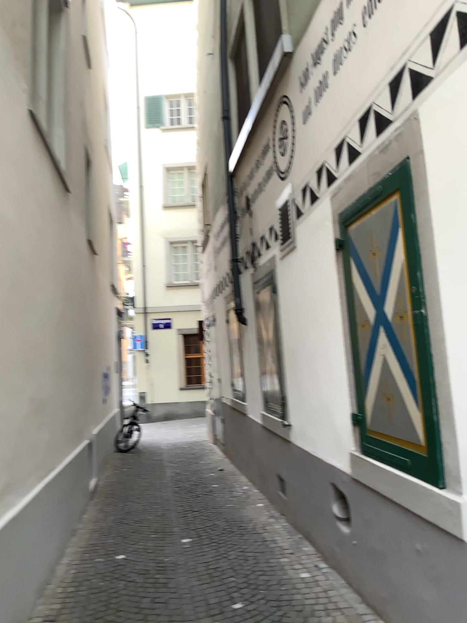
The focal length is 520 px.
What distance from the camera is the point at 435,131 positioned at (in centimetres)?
214

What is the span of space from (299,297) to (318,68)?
5.63 feet

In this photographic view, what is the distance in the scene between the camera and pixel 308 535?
4.30 metres

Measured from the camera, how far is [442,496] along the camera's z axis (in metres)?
2.23

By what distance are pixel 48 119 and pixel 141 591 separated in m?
3.92

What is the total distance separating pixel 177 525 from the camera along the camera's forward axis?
16.4ft

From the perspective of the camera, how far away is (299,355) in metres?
4.40

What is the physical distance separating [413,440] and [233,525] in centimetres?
294

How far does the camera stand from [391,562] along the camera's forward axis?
278cm

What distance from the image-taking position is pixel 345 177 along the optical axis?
3166mm

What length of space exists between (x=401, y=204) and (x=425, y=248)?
31cm

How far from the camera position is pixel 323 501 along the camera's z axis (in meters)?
3.92

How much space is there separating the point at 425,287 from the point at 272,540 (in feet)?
10.0

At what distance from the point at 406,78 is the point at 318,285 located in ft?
5.72

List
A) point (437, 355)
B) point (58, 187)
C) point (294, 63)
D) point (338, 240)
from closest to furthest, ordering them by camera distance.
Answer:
point (437, 355), point (338, 240), point (294, 63), point (58, 187)

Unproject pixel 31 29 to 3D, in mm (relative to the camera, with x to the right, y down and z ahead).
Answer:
(-1622, -2242, 4152)

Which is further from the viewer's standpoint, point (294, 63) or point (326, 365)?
point (294, 63)

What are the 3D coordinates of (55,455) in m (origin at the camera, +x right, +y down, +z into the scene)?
(-1.53, 1.25, 4.46)

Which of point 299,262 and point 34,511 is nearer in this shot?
point 34,511

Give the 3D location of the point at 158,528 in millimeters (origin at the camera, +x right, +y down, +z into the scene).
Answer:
(-724, 2071, 4926)

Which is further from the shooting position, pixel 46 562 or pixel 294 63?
pixel 294 63

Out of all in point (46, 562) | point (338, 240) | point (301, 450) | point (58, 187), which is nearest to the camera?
point (338, 240)

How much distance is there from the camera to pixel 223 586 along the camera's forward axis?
3.64 metres
